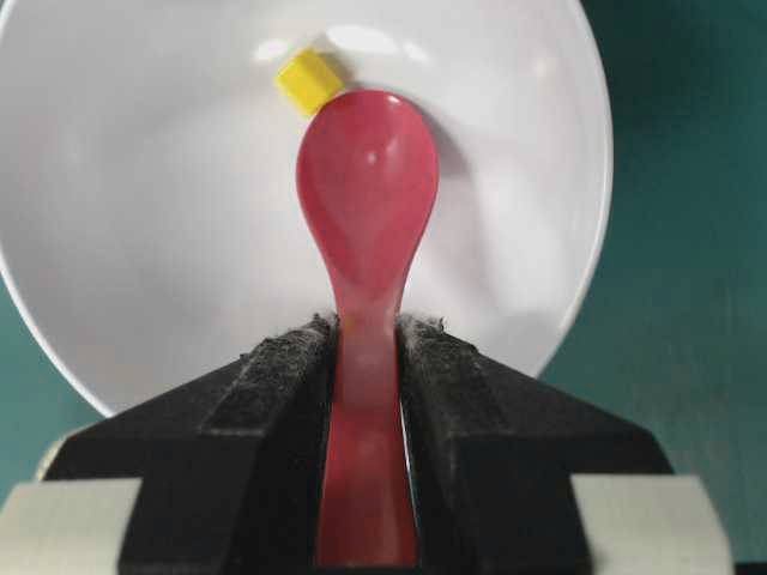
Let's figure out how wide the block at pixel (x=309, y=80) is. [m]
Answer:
In reality, the block at pixel (x=309, y=80) is 0.014 metres wide.
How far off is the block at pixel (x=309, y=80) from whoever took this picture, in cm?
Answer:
The estimated depth of the block at pixel (x=309, y=80) from the camera is 21.1 centimetres.
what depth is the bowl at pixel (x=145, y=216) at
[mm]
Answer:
Relative to the camera, the bowl at pixel (x=145, y=216) sits at a depth of 223 millimetres.
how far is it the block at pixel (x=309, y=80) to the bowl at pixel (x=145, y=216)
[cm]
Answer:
The 3D distance between the block at pixel (x=309, y=80) and the bowl at pixel (x=145, y=216) comes to 6.1 centimetres.
